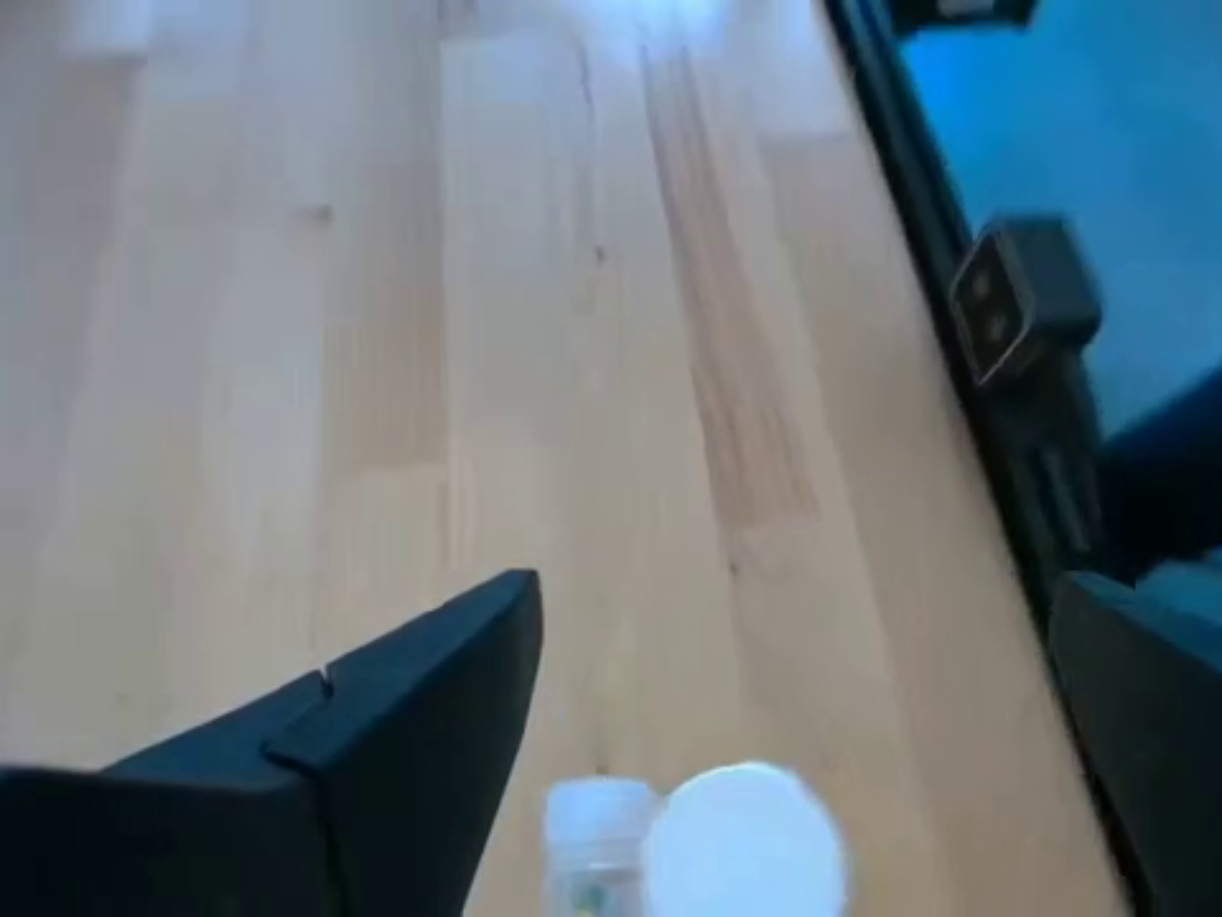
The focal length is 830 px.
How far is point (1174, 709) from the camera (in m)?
0.080
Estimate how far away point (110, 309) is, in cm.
32.9
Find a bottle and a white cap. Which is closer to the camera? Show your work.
Bottle: pixel (599, 806), depth: about 22.4 cm
White cap: pixel (742, 849), depth: about 18.7 cm
Depths: 18.7 < 22.4
Closer to the camera: white cap
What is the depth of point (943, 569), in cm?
28.8
